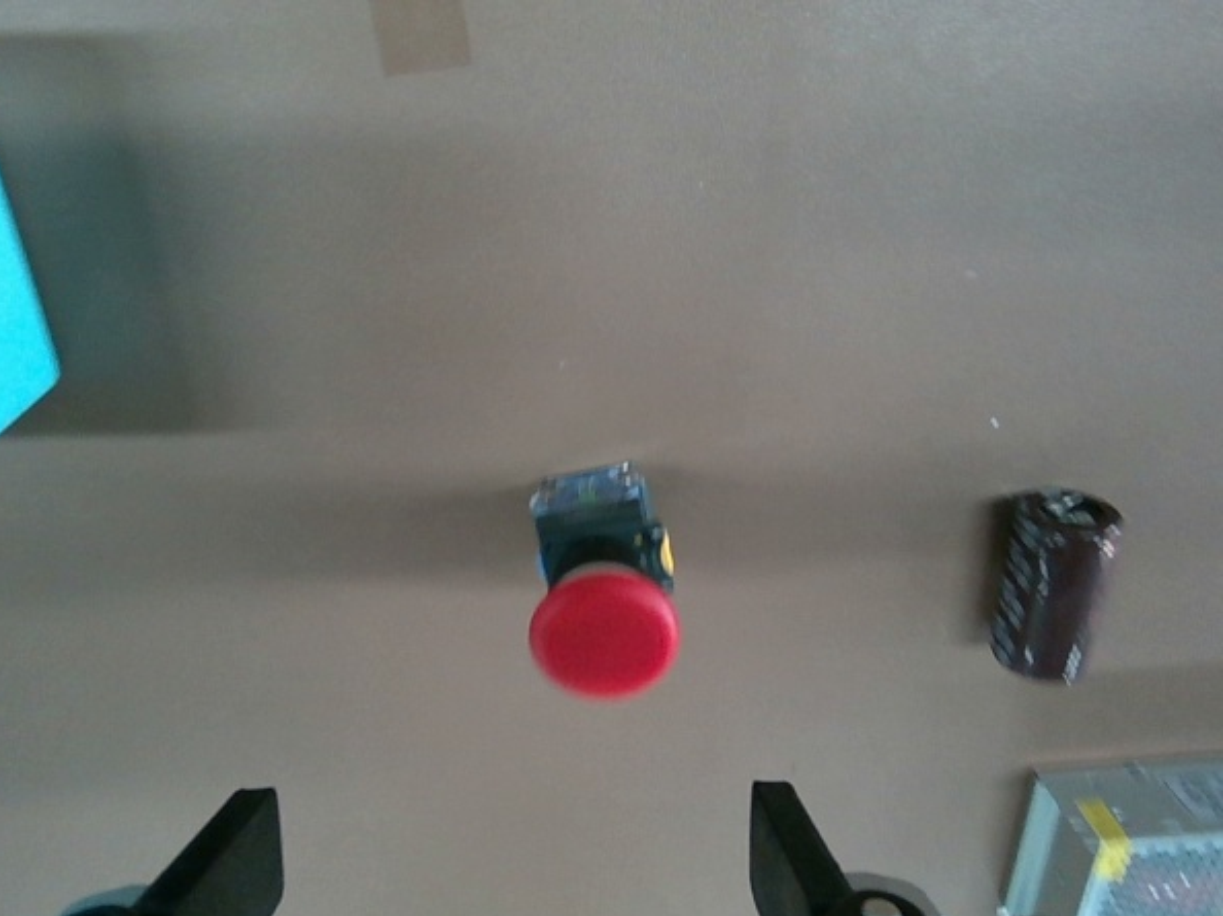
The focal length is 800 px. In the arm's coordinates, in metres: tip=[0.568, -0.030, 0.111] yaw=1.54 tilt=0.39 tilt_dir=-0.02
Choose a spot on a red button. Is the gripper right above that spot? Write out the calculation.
Red button: pixel (602, 632)
Where the gripper would land: (528, 659)
Gap right in the picture ~ 0.019 m
Gap up in the picture ~ 0.008 m
Picture right, in the arm's axes = (cos(yaw), sin(yaw)) = (cos(1.54), sin(1.54)) = (0.031, 1.000)
Picture up, in the arm's axes = (-sin(yaw), cos(yaw)) = (-1.000, 0.031)
Move = gap right * picture right + gap up * picture up = 0.019 * (0.031, 1.000) + 0.008 * (-1.000, 0.031) = (-0.007, 0.019) m
Target = tip + move = (0.568, -0.030) + (-0.007, 0.019) = (0.561, -0.011) m
Length of the move = sqrt((-0.007)**2 + 0.019**2) = 0.02025 m
Lined up (within 0.02 m)? 0.02025 >= 0.02, so no
